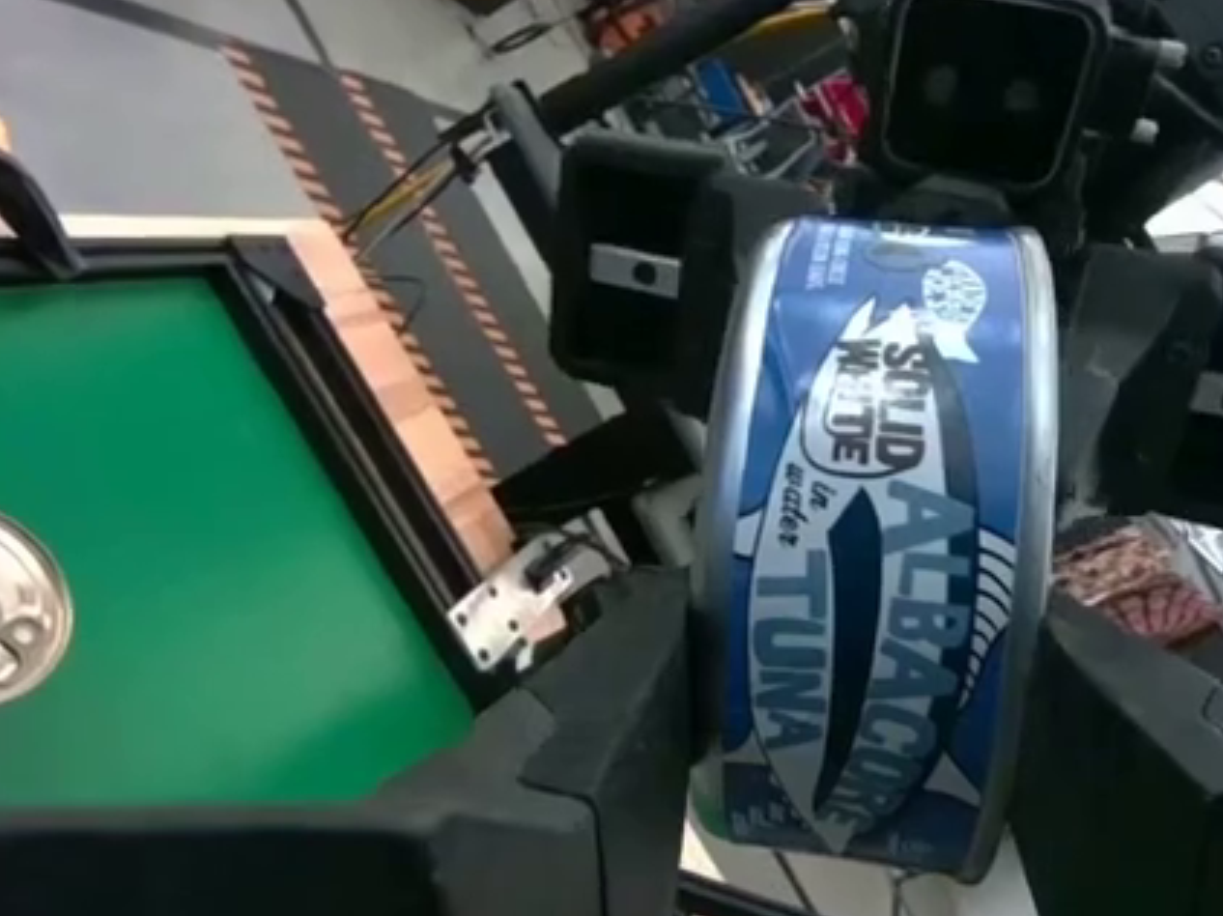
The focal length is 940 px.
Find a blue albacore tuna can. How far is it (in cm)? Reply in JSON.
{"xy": [879, 476], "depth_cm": 8.8}
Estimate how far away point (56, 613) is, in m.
0.380
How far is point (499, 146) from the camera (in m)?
0.947
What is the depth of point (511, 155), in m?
0.935
